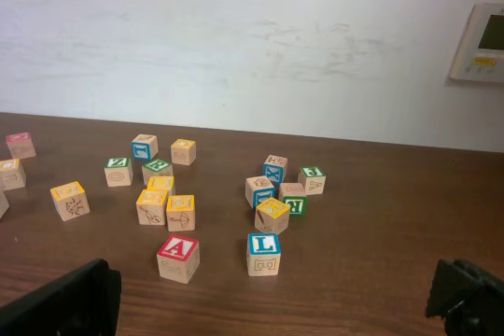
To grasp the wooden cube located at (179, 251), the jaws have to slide left.
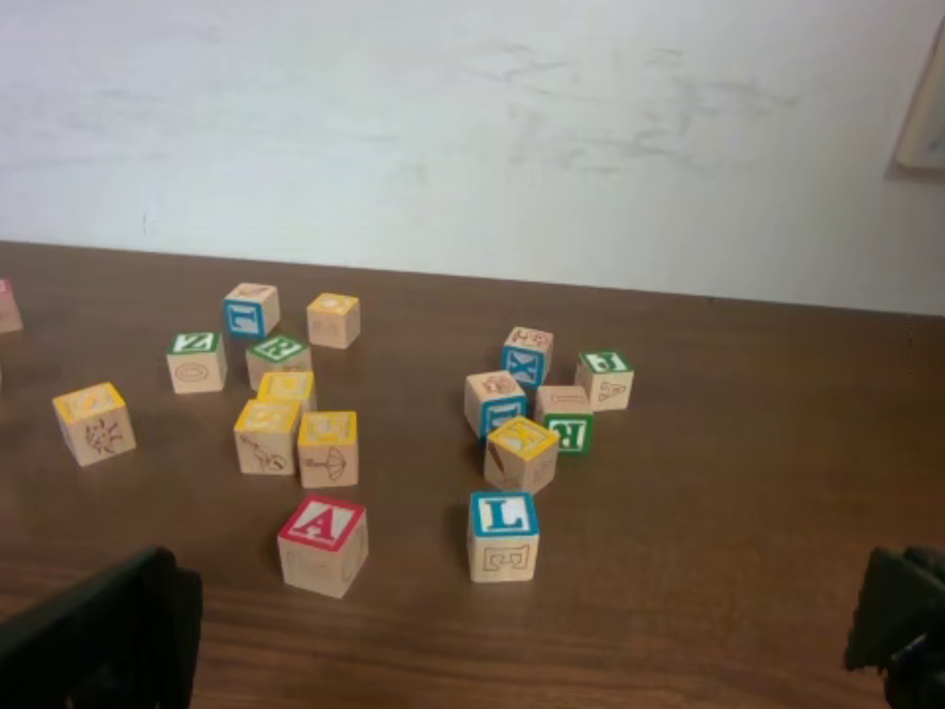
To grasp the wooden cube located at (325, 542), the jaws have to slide left.
